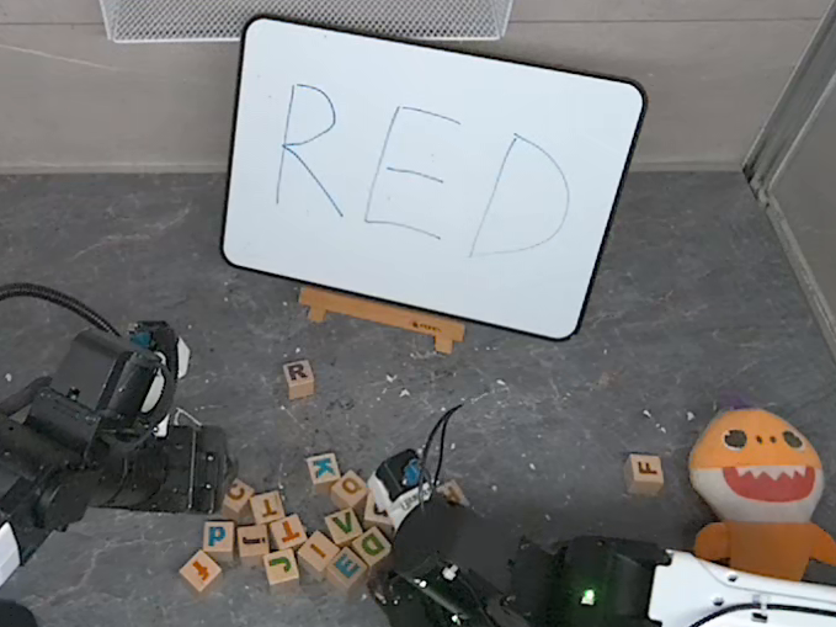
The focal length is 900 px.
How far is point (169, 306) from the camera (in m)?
1.099
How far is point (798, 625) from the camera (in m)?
0.489
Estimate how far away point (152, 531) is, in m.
0.915
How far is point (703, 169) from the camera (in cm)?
125.1
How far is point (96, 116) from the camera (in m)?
1.182
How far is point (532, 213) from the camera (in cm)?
95.1
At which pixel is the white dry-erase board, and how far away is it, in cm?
(371, 166), 98.1 cm
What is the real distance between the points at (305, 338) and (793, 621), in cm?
63.2
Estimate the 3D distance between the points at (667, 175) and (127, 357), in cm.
91.5
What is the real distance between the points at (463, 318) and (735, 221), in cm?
44.5
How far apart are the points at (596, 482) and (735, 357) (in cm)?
25.2
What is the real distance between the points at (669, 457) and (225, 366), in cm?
49.2
